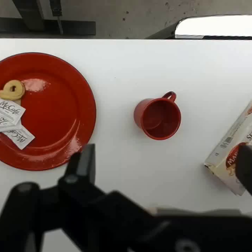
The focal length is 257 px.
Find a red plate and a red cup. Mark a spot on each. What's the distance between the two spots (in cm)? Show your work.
Red plate: pixel (56, 108), depth ≈ 58.1 cm
Red cup: pixel (158, 118), depth ≈ 62.0 cm
Difference in the image plane ≈ 23.7 cm
Depth difference = 62.0 - 58.1 = 3.9 cm
Straight-line distance = √(difference in the image plane² + depth difference²) = √(23.7² + 3.9²) = 24.0 cm
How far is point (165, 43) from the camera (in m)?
0.61
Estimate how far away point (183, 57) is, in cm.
62.2
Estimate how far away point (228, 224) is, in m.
0.09
